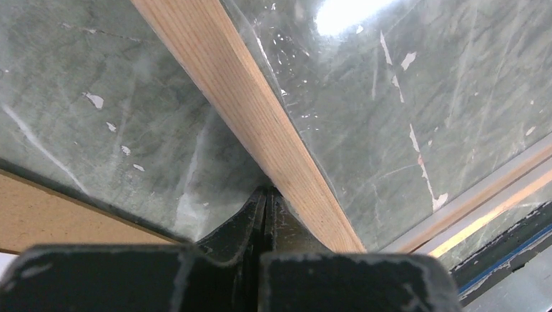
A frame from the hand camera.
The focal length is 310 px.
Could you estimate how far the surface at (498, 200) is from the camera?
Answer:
Approx. 0.227 m.
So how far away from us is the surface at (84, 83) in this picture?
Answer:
Approx. 0.098 m.
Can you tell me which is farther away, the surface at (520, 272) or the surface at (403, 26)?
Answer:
The surface at (520, 272).
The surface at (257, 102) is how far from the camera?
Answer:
Approx. 0.113 m.
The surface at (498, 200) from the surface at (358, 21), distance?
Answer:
Approx. 0.193 m.
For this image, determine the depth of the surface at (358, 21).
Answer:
Approx. 0.120 m.
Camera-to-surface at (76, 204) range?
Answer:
Approx. 0.115 m.
